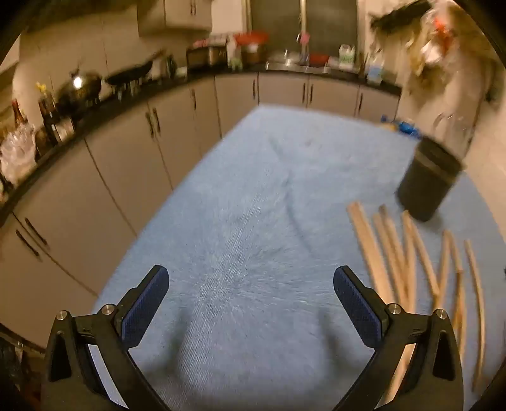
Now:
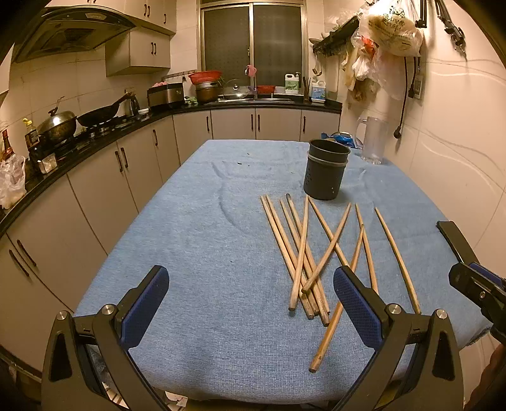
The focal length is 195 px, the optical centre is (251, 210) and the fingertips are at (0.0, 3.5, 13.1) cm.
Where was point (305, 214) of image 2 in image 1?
[410, 247]
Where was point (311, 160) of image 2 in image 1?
[418, 166]
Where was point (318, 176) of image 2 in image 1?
[422, 187]
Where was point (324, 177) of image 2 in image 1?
[429, 191]
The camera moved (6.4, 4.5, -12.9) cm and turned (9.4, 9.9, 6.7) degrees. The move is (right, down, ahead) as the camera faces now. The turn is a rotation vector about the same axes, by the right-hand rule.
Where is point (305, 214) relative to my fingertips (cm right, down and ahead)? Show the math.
In image 1: (410, 247)
Lens distortion: too large to triangulate
Depth ~ 31.0 cm
Right of the camera = (x - centre x) * depth / focal length = (305 - 251) * 31.0 / 195 = 8.6 cm
Down from the camera = (y - centre y) * depth / focal length = (214 - 210) * 31.0 / 195 = 0.6 cm
Offset = (right, down, depth) - fingertips = (8.6, 0.6, 31.0) - (0.0, 3.5, 13.1) = (8.6, -2.9, 17.9) cm
Between the fingers? no
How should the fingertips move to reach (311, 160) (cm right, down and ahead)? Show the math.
In image 1: (418, 166)
Lens distortion: too large to triangulate
Depth ~ 33.7 cm
Right of the camera ~ 11.0 cm
Down from the camera ~ -9.2 cm
Offset = (right, down, depth) - fingertips = (11.0, -9.2, 33.7) - (0.0, 3.5, 13.1) = (11.0, -12.7, 20.6) cm
Between the fingers? no
